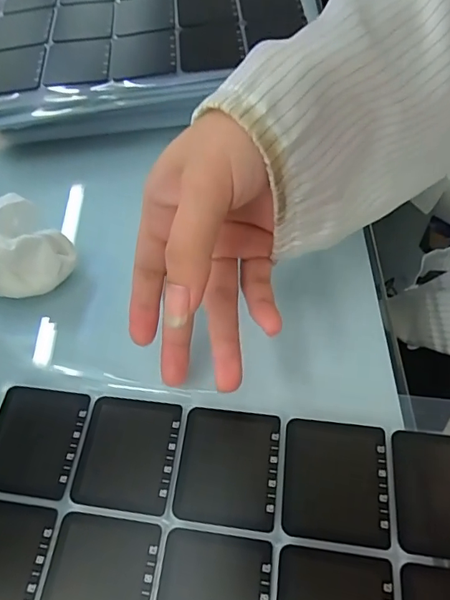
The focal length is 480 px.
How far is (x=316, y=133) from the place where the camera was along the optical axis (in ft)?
0.64

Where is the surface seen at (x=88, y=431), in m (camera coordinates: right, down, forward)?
(-0.074, 0.071, 0.261)

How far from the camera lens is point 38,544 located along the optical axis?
9.20 inches

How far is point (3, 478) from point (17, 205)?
15.9cm

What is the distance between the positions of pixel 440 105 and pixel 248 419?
181mm

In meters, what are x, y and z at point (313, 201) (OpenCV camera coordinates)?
(0.040, -0.045, 0.218)

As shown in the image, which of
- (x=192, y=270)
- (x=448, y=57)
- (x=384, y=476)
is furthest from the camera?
(x=384, y=476)

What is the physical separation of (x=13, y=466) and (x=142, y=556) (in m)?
0.08

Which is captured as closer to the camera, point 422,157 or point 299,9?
point 422,157

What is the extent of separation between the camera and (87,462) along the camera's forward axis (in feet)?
0.83

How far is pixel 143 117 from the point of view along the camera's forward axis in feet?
1.19

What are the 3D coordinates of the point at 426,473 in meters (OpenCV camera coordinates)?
(0.099, 0.085, 0.243)

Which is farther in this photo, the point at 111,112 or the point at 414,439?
the point at 111,112

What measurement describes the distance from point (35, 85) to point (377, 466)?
349 mm

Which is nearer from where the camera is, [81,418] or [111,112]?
[81,418]

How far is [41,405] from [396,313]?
0.33m

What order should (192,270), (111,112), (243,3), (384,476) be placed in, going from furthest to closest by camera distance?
(243,3) → (111,112) → (384,476) → (192,270)

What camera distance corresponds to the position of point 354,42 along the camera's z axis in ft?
0.66

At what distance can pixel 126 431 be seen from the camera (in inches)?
10.17

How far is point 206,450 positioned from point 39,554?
9.2 cm

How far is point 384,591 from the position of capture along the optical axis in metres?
0.22

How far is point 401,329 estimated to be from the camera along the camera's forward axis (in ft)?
1.42

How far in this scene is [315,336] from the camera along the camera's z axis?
0.28 m
